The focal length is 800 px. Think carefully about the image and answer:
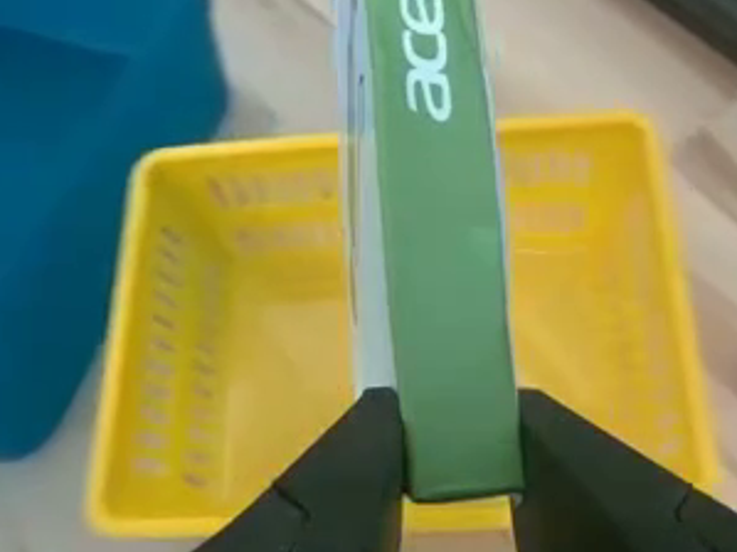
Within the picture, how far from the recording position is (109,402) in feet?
0.701

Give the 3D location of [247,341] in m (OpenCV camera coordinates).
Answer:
(-0.042, 0.023, 0.277)

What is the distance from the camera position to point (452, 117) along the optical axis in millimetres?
101

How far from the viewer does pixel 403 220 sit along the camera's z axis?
0.099m

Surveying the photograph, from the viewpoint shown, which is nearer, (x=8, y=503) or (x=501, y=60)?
(x=8, y=503)

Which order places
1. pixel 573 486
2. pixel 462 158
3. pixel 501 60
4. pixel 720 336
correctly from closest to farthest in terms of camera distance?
pixel 573 486 → pixel 462 158 → pixel 720 336 → pixel 501 60

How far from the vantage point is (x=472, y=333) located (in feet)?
0.314

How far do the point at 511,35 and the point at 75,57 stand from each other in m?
0.186

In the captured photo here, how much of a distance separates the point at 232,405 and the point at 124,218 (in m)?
0.073

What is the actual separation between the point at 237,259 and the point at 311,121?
0.067 metres

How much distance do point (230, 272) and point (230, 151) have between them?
0.177 ft

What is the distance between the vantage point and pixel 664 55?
30.3cm

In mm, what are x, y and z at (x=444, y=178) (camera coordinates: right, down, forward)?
(10, -12, 100)

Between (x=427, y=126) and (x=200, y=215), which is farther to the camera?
(x=200, y=215)

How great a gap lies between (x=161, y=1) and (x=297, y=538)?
0.277 m

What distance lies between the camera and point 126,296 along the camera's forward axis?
0.226m

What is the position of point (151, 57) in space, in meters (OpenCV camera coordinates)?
(-0.068, -0.069, 0.254)

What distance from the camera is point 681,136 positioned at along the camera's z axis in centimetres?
28.7

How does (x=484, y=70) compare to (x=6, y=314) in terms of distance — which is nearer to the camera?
(x=484, y=70)

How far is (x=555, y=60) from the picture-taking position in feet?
1.017

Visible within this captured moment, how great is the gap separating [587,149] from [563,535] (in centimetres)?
16.7

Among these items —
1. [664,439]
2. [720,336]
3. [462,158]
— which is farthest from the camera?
[720,336]

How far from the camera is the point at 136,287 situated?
22.8 cm
